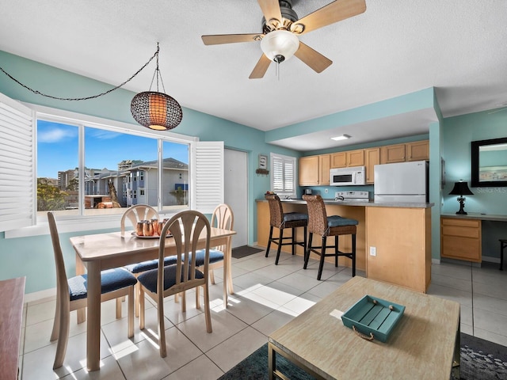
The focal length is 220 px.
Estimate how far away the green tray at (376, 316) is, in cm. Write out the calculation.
Edge pixels: (350, 308), (396, 325)
Actual size ≈ 27.6 cm
Size in the image = √((396 − 350)² + (325 − 308)²) = 49 px
Depth = focal length × actual size ÷ size in the image = 220 × 27.6 ÷ 49 = 123.9 cm
